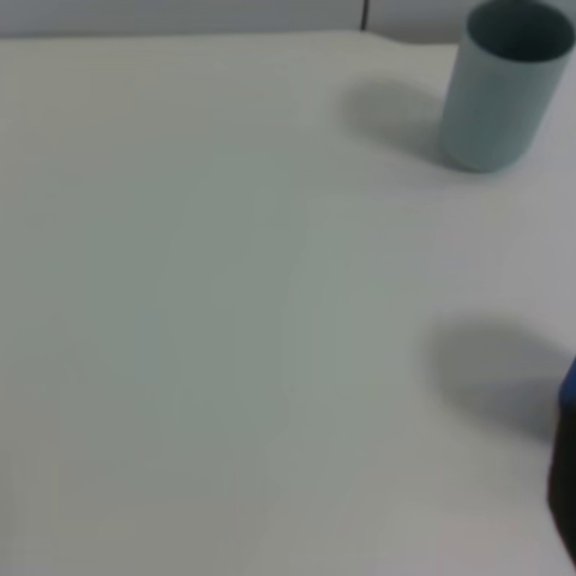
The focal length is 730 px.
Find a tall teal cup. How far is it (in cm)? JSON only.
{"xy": [505, 83], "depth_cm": 46.9}
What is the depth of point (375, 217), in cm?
50.0
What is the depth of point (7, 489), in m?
0.39
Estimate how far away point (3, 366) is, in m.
0.44
